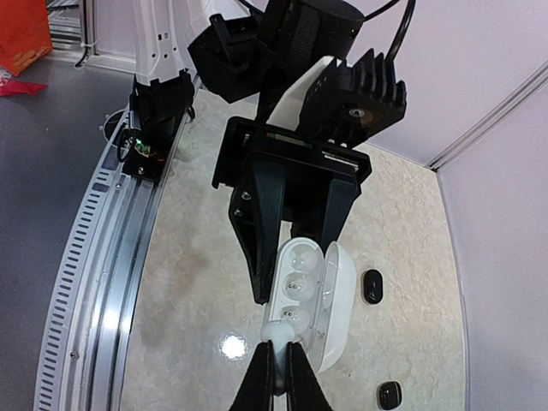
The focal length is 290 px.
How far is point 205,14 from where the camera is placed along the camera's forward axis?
22.2 centimetres

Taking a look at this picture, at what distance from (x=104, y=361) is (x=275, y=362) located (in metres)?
0.366

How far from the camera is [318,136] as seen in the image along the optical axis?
146 mm

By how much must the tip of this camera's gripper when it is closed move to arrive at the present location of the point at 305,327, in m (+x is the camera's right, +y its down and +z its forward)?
(0.013, 0.007, 0.041)

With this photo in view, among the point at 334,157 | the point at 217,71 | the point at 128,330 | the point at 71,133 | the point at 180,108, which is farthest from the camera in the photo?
the point at 71,133

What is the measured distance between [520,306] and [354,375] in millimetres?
417

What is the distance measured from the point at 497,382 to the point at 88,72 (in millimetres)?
1160

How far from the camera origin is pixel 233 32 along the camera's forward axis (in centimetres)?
23.4

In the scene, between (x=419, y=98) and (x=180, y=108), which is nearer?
(x=180, y=108)

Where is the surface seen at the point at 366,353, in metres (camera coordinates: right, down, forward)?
(0.161, 0.265, 0.457)

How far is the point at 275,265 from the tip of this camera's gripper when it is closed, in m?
0.059

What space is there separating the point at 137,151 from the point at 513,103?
882mm

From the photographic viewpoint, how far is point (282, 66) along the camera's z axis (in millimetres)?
211

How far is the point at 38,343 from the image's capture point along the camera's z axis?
28.2cm

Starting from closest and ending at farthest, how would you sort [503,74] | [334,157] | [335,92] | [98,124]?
1. [335,92]
2. [334,157]
3. [98,124]
4. [503,74]

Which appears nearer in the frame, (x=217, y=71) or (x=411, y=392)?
(x=217, y=71)

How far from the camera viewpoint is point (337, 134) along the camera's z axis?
141 mm

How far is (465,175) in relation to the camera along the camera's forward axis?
2.346 ft

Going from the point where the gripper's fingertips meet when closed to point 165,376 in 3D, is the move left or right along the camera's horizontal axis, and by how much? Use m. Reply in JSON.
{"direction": "left", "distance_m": 0.153}

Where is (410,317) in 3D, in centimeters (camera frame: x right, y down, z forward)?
(27.7, 23.2, 52.6)

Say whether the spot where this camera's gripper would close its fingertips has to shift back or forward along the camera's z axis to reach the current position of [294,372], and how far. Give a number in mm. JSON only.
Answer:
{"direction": "back", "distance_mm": 22}

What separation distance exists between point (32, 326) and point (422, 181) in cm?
91.3

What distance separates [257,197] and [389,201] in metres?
0.569

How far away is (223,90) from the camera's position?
24.9cm

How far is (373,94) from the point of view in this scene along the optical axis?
4.11 inches

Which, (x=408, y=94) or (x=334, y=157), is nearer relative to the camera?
(x=334, y=157)

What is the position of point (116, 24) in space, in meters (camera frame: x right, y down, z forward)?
(-0.350, -0.397, 0.495)
